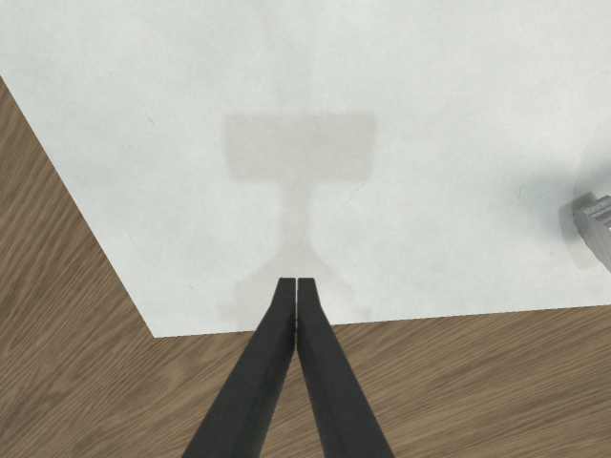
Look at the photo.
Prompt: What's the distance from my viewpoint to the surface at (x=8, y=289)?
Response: 22.6 cm

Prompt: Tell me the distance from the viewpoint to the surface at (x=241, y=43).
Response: 14.0 cm

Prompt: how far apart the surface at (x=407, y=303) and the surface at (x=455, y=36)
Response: 15.4 cm

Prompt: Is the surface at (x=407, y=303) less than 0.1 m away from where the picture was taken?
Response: no

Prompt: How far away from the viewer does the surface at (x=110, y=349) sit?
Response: 25.5 cm

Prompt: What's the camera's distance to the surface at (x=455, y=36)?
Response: 13.4 cm

